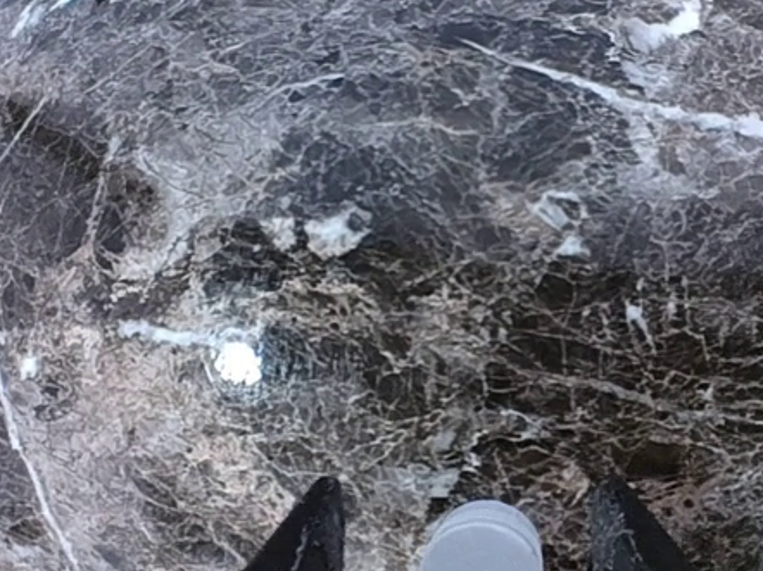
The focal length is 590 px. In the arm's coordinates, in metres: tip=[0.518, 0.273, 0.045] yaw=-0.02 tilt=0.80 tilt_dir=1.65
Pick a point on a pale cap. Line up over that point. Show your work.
Pale cap: pixel (479, 558)
Where the gripper would land: (481, 483)
Error right in the image ≈ 0.001 m
Error up in the image ≈ -0.012 m
Image right, in the arm's axes = (cos(yaw), sin(yaw)) = (cos(-0.02), sin(-0.02)) = (1.000, -0.020)
Image up, in the arm's axes = (-sin(yaw), cos(yaw)) = (0.020, 1.000)
Move = error right · image right + error up · image up = 0.001 · (1.000, -0.020) + (-0.012) · (0.020, 1.000) = (0.001, -0.012) m
Target = tip + move = (0.518, 0.273) + (0.001, -0.012) = (0.519, 0.261) m
Distance to move = √(0.001² + (-0.012)²) = 0.012 m
Lined up to begin with (within 0.02 m)? 0.012 < 0.02, so yes
